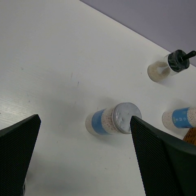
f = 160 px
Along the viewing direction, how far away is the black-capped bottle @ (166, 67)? around 46.1 centimetres
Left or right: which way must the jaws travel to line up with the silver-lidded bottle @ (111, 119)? right
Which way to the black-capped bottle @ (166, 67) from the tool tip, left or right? right
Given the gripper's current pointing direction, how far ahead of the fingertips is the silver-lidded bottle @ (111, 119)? around 7.5 centimetres
